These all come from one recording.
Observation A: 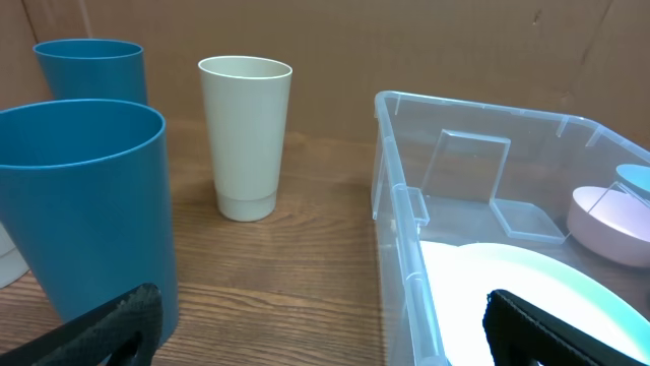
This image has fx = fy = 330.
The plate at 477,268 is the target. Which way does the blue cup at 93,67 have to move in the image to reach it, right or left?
right
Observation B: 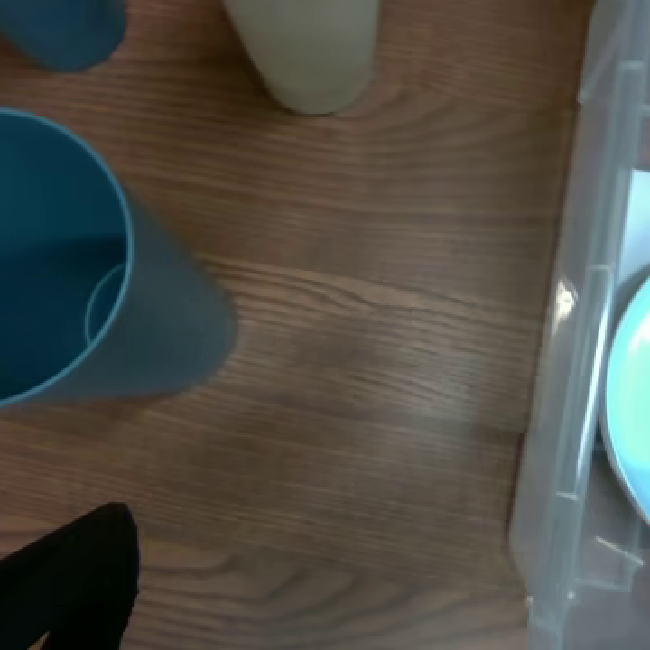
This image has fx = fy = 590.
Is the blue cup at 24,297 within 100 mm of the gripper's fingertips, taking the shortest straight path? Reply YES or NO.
NO
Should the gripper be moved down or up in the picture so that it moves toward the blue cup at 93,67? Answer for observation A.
up
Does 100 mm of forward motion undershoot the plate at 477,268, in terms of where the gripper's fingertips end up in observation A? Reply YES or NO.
YES
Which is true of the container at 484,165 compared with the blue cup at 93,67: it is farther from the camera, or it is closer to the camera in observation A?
farther
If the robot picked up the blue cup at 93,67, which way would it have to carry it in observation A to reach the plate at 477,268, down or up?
down
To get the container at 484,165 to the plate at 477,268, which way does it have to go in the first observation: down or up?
down
